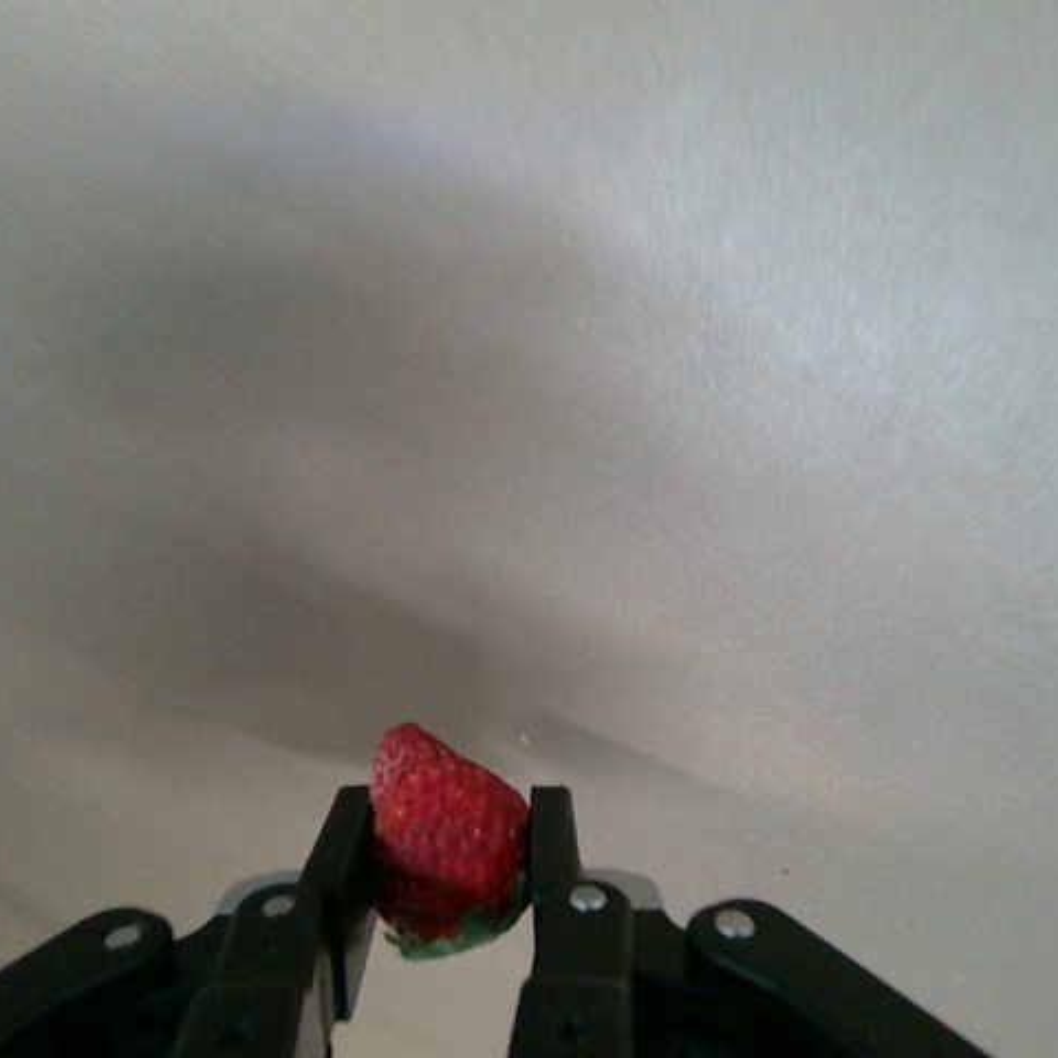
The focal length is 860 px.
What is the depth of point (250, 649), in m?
0.186
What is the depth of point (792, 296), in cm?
15.9
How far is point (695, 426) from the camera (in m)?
0.167
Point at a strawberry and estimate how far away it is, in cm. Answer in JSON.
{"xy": [450, 825], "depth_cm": 13.1}
